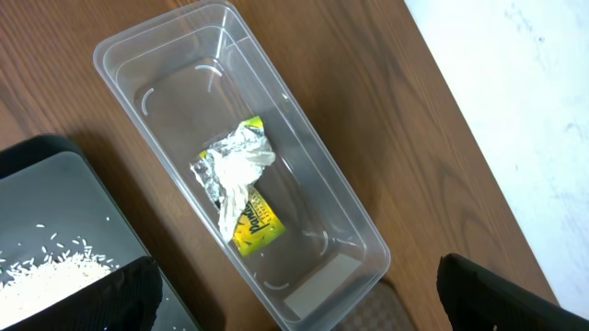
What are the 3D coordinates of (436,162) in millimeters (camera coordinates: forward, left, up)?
(477, -225, 7)

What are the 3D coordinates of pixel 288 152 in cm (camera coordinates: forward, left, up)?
(35.9, 0.9, 1.7)

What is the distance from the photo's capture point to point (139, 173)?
0.322 meters

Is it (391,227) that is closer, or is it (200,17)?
(200,17)

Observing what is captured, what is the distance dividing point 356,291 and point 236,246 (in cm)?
13.6

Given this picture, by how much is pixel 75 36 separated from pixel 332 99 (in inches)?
12.13

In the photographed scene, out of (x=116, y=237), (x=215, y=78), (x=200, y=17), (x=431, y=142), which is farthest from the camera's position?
(x=431, y=142)

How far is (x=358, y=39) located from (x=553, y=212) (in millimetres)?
410

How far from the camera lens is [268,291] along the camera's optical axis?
0.359 meters

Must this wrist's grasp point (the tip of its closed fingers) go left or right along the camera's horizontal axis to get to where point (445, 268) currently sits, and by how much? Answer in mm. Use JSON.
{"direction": "right", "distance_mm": 46}

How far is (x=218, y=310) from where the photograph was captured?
1.099 ft

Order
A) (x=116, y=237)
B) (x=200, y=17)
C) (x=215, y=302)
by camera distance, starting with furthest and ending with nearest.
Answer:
1. (x=215, y=302)
2. (x=116, y=237)
3. (x=200, y=17)

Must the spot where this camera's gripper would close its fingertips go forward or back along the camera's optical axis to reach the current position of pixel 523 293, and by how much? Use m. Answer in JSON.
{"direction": "back", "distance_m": 0.031}

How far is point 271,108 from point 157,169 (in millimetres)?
143

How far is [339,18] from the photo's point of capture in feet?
1.443

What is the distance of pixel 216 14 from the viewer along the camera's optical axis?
0.897 ft

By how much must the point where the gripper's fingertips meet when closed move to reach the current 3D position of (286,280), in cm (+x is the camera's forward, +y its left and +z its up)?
(27.3, 1.1, -10.8)

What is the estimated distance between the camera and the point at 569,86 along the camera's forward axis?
36.8cm

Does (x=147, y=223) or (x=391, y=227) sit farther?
(x=391, y=227)

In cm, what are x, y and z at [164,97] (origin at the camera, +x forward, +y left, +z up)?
(33.8, 15.0, 7.9)

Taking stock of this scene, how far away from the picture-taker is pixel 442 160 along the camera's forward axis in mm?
481

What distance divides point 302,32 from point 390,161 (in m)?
0.224

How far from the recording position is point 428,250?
45.2 cm

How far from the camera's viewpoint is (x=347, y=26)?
0.444 meters

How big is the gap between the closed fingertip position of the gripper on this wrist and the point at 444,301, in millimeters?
47

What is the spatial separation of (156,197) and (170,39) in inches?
6.46

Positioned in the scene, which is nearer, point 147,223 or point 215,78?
point 147,223
